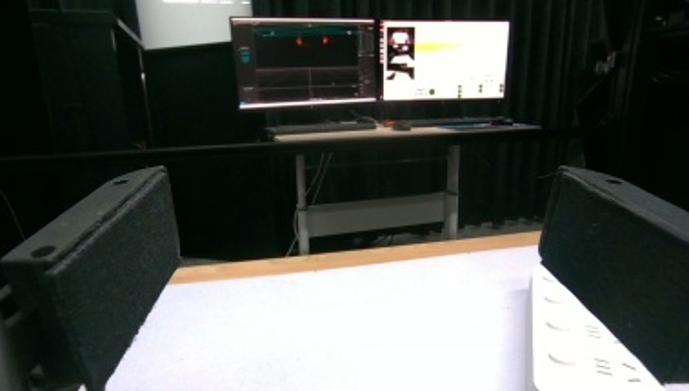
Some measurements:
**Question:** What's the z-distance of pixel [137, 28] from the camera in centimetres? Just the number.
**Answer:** 206

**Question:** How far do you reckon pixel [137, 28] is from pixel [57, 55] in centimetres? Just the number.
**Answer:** 90

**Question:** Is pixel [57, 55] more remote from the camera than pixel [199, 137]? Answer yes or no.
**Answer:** no

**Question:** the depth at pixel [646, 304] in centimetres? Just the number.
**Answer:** 7

